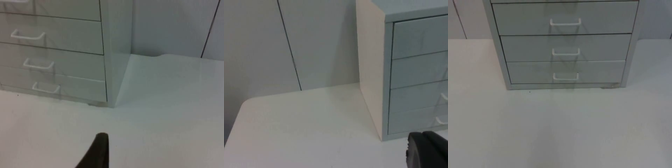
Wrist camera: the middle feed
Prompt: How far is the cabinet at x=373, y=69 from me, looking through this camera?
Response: It's roughly 52 centimetres from the lens.

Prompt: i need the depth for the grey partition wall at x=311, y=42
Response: It's 71 centimetres away.

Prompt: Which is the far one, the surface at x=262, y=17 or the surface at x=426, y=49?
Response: the surface at x=262, y=17

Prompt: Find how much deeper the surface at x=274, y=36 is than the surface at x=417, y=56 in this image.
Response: It's 25 centimetres farther away.

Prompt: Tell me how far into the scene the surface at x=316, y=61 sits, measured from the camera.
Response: It's roughly 75 centimetres from the lens.

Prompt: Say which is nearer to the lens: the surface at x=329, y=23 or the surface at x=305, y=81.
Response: It looks like the surface at x=329, y=23 is nearer.

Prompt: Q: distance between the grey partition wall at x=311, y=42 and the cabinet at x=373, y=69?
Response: My estimate is 27 centimetres.

